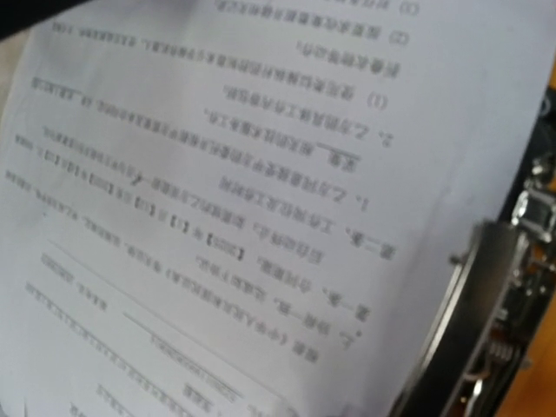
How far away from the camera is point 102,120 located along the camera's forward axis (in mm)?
162

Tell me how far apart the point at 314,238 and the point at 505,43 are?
2.89 inches

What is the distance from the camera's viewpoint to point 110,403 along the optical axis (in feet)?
0.523

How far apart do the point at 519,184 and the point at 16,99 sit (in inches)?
8.38

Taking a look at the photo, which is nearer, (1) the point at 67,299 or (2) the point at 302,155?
(2) the point at 302,155

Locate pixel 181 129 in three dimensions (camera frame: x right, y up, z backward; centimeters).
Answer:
(-3.5, 2.9, -14.7)

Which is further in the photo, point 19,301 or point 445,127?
point 19,301

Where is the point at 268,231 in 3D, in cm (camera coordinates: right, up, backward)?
(-0.5, -0.5, -13.3)

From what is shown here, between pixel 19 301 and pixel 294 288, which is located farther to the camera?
pixel 19 301

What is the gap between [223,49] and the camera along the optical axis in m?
0.141

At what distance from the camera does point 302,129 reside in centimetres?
12.9

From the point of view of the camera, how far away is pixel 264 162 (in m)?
0.134

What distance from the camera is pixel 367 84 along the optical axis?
0.121 meters

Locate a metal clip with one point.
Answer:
[486,304]

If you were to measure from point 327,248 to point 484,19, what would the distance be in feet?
0.246

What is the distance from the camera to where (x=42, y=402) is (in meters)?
0.181

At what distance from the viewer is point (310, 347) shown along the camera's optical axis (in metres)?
0.125
